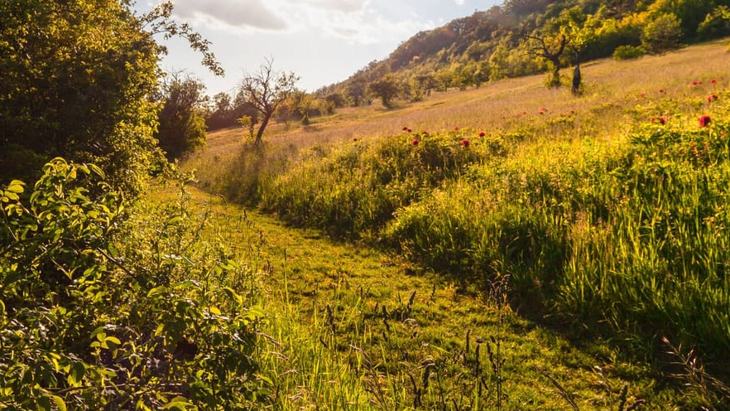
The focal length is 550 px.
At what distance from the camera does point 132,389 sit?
214 centimetres

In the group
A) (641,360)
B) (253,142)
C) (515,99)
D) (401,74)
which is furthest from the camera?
(401,74)

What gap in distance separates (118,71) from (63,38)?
886 millimetres

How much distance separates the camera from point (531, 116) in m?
15.8

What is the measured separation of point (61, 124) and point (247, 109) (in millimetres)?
33452

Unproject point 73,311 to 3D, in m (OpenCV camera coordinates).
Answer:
(-1.16, 0.41, 2.06)

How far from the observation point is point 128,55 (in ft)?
24.4

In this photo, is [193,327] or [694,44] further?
[694,44]

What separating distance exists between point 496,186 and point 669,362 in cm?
395

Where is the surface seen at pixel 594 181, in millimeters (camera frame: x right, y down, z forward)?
(2964, -434, 8169)

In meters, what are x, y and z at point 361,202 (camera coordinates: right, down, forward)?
(-0.20, -0.13, 10.20)

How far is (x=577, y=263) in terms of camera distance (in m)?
6.46

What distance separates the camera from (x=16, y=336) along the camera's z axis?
1707 millimetres

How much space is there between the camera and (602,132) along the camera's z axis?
1196 cm

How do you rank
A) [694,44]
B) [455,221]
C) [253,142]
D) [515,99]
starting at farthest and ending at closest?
[694,44] > [515,99] > [253,142] > [455,221]

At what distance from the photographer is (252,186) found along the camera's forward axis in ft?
44.0

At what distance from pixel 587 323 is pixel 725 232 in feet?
5.33

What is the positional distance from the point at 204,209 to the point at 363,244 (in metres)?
2.61

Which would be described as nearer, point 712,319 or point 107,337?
point 107,337

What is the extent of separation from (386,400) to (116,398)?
189 centimetres

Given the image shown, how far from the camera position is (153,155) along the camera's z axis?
8136mm

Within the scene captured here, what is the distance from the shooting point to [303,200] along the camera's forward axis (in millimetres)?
11296

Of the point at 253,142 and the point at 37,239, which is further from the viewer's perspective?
the point at 253,142
